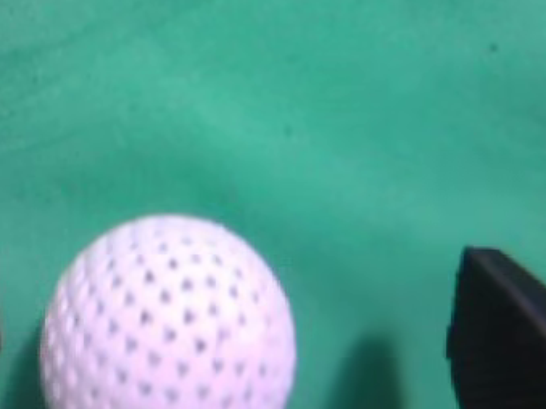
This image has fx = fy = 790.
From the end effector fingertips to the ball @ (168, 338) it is 14 millimeters.
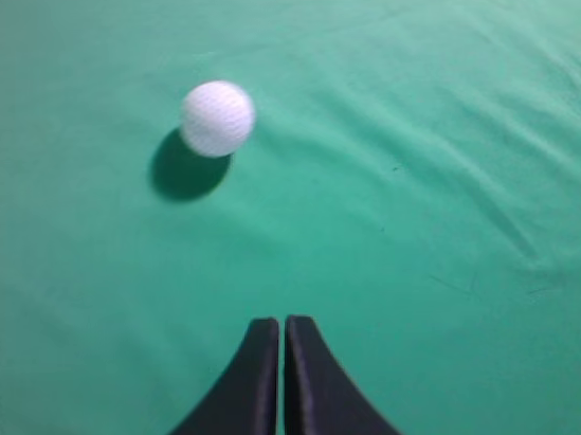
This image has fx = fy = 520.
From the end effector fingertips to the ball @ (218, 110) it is 180 millimeters.
